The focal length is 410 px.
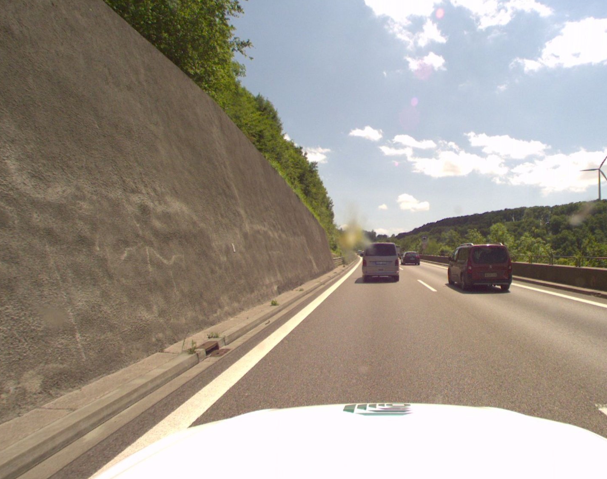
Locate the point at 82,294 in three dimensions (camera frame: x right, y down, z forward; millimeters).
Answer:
(-2460, 629, 5205)

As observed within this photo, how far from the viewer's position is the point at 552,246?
3671 cm

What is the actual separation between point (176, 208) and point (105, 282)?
2859 millimetres

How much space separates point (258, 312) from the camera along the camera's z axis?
9813mm

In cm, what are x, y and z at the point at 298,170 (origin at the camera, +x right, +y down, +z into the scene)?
(-22, -875, 5432)

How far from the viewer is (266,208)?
1519cm

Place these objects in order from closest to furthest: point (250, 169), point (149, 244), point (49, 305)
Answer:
point (49, 305)
point (149, 244)
point (250, 169)

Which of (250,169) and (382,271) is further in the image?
(382,271)

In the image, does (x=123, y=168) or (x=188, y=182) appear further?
(x=188, y=182)

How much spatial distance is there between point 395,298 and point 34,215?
9955 mm

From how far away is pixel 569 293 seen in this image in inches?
498

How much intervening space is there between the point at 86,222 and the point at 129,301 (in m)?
1.12

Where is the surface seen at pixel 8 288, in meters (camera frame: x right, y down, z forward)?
(-2.67, 0.46, 4.34)

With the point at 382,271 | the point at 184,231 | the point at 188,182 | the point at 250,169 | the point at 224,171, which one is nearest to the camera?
the point at 184,231

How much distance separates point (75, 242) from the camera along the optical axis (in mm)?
5336

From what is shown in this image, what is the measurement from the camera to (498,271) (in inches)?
546

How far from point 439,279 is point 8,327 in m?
19.0

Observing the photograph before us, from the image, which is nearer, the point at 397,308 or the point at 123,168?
the point at 123,168

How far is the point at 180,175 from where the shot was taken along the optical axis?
8940mm

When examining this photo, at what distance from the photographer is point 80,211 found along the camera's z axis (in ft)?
18.4

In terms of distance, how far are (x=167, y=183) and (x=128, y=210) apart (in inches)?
65.1

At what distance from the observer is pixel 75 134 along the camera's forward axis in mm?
6070

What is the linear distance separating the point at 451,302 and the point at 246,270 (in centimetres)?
581
